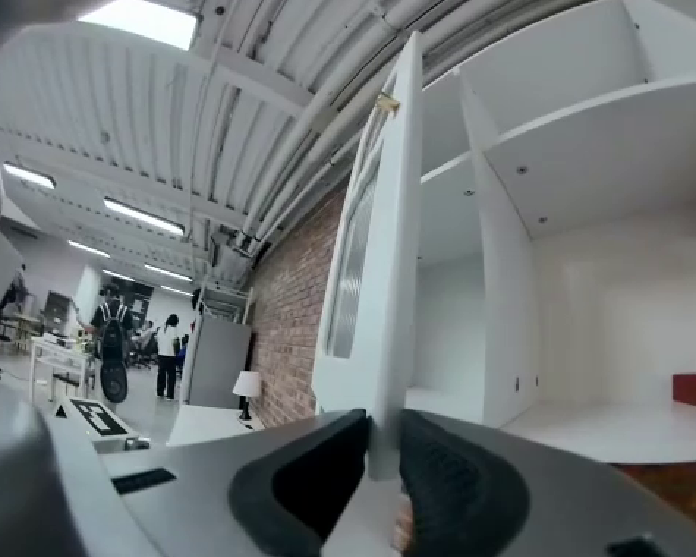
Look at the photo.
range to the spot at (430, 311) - 49.6 centimeters
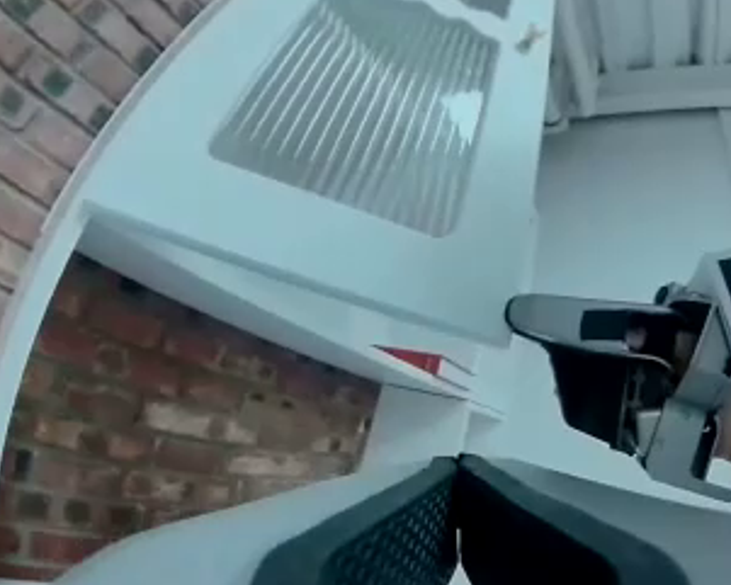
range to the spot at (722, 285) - 14.9 centimeters
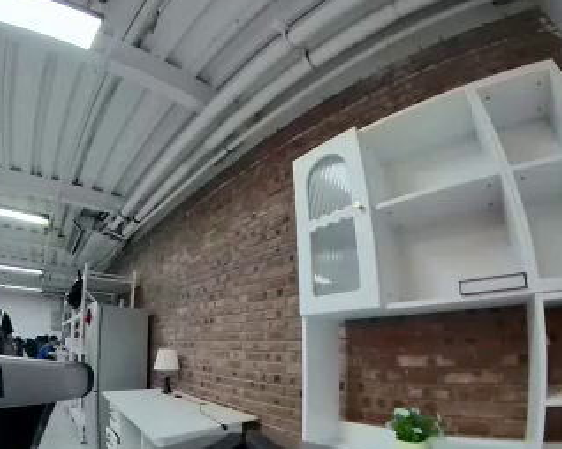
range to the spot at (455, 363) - 78.2 centimeters
